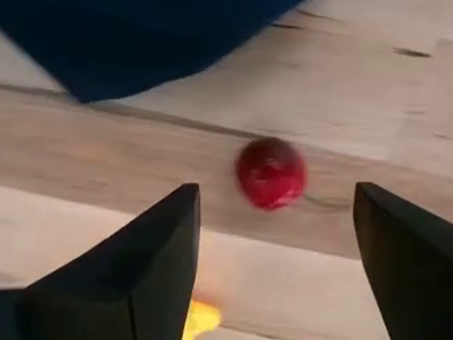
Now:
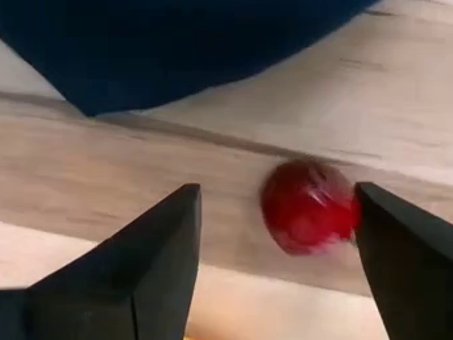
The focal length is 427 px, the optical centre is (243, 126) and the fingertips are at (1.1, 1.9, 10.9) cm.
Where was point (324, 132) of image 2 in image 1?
[259, 116]
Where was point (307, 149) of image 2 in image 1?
[248, 129]
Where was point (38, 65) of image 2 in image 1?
[48, 64]
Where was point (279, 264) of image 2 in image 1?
[248, 224]
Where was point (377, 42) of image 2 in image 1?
[288, 48]
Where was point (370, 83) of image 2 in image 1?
[288, 78]
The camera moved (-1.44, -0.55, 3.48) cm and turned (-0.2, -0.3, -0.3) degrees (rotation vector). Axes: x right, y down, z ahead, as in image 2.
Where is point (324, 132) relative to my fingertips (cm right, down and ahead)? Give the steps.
Same point in image 1: (259, 116)
Lens distortion: small
With the camera's turn undone = (259, 116) rotated by (0.2, 0.3, 0.3) degrees = (261, 115)
Disparity in x = 261 - 324 = -63 px
Pixels from centre = 261 - 243 = 18 px
Depth = (focal length * move right - pixels from centre * move ahead) / disparity = (427 * (-1.44) - 18 * 3.48) / (-63) = (-614.88 - 62.64) / (-63) = -677.52 / (-63) = 10.8 cm
Right of the camera = (x - centre x) * depth / focal length = (324 - 243) * 10.8 / 427 = 2.0 cm
Down from the camera = (y - centre y) * depth / focal length = (132 - 126) * 10.8 / 427 = 0.2 cm
From the fingertips = (right, down, depth) - fingertips = (2.0, 0.2, 10.8) - (1.1, 1.9, 10.9) = (0.9, -1.7, -0.1) cm
Between the fingers? maybe
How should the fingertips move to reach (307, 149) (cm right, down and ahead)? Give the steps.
Same point in image 1: (248, 129)
Lens distortion: small
With the camera's turn undone = (248, 129) rotated by (0.2, 0.3, 0.3) degrees = (250, 128)
Disparity in x = 250 - 307 = -57 px
Pixels from centre = 250 - 243 = 7 px
Depth = (focal length * move right - pixels from centre * move ahead) / disparity = (427 * (-1.44) - 7 * 3.48) / (-57) = (-614.88 - 24.36) / (-57) = -639.24 / (-57) = 11.2 cm
Right of the camera = (x - centre x) * depth / focal length = (307 - 243) * 11.2 / 427 = 1.7 cm
Down from the camera = (y - centre y) * depth / focal length = (149 - 126) * 11.2 / 427 = 0.6 cm
From the fingertips = (right, down, depth) - fingertips = (1.7, 0.6, 11.2) - (1.1, 1.9, 10.9) = (0.6, -1.3, 0.3) cm
Between the fingers? maybe
